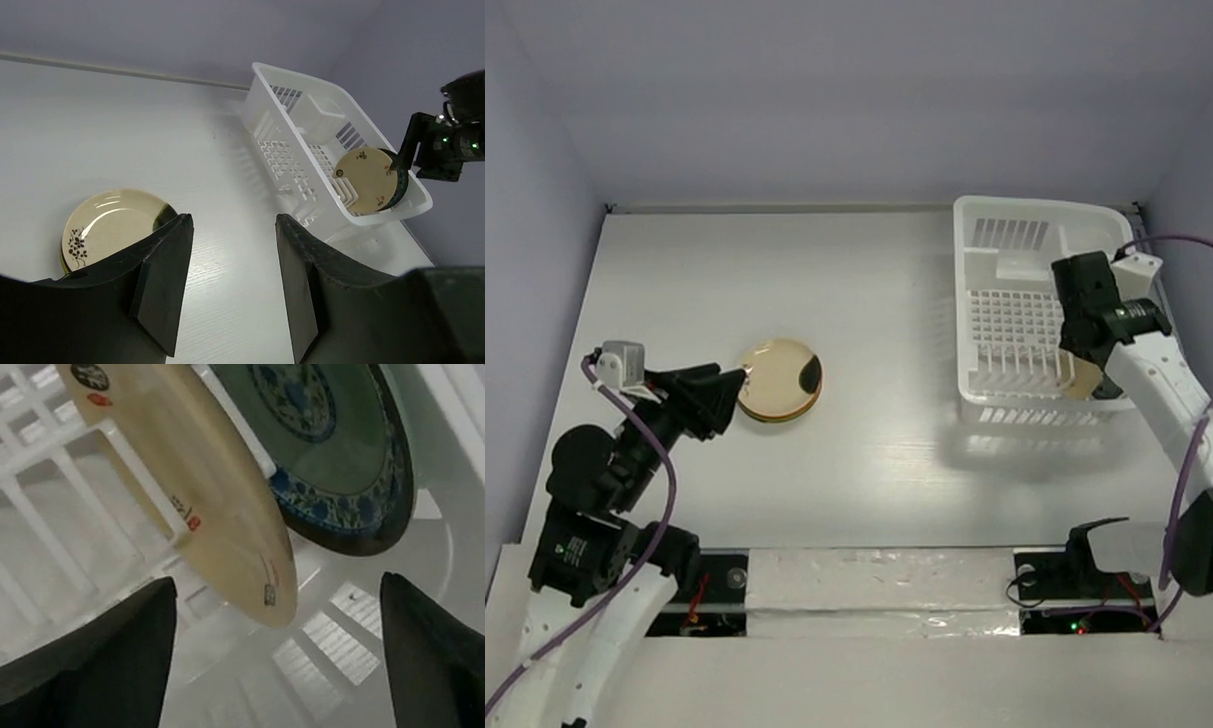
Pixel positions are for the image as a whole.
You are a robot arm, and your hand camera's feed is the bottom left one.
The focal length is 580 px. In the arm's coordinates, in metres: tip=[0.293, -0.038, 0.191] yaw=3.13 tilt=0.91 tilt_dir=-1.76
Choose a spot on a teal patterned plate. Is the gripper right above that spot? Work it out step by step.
Teal patterned plate: at (295, 379)
Where the gripper would land: (237, 563)
Gap right in the image ≈ 0.022 m
Gap up in the image ≈ 0.073 m
Image right, in the arm's axes = (cos(yaw), sin(yaw)) = (cos(3.13), sin(3.13)) = (-1.000, 0.012)
Image up, in the arm's axes = (-sin(yaw), cos(yaw)) = (-0.012, -1.000)
Move = gap right · image right + gap up · image up = 0.022 · (-1.000, 0.012) + 0.073 · (-0.012, -1.000) = (-0.023, -0.073) m
New position = tip + move = (0.293, -0.038) + (-0.023, -0.073) = (0.270, -0.111) m
Distance to move = √((-0.023)² + (-0.073)²) = 0.077 m
Lined up (within 0.02 m)? 0.077 ≥ 0.02, so no
